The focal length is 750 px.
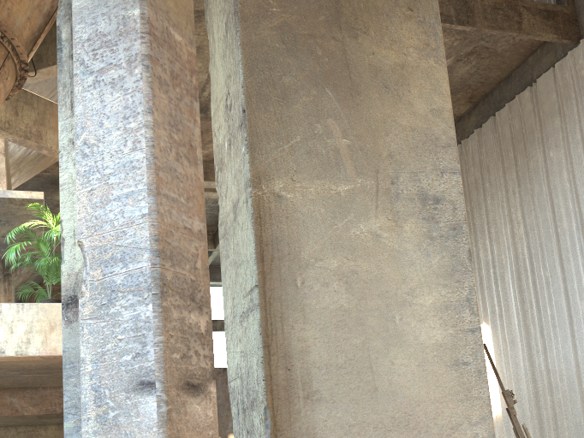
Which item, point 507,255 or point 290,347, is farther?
point 507,255

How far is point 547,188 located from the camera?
47.3 ft

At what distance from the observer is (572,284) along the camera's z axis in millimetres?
13654

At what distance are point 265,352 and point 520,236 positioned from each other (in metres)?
13.0

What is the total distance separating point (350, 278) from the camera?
3389 mm

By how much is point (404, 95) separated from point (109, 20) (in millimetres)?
1638

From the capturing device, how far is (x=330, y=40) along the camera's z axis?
3790mm

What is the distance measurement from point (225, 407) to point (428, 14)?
24.1m

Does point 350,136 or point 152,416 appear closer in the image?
point 152,416

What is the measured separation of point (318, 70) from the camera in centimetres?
371

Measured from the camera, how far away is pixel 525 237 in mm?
15020

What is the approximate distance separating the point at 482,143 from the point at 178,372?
15.3 meters

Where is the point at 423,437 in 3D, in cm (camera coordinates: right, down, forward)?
(58, 96, 323)

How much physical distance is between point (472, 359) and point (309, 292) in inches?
33.2

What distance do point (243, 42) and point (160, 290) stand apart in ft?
5.49

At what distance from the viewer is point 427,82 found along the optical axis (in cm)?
390

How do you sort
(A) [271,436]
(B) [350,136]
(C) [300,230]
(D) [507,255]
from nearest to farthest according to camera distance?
(A) [271,436]
(C) [300,230]
(B) [350,136]
(D) [507,255]

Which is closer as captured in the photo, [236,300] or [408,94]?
[236,300]

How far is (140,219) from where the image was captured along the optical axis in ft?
7.88

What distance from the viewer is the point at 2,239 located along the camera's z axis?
13.8m

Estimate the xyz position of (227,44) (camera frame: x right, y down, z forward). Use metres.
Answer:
(-0.31, -0.84, 3.84)

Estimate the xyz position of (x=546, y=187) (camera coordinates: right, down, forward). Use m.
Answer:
(4.84, -0.58, 14.43)

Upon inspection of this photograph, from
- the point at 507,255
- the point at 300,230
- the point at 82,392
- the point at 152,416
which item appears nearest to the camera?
the point at 152,416
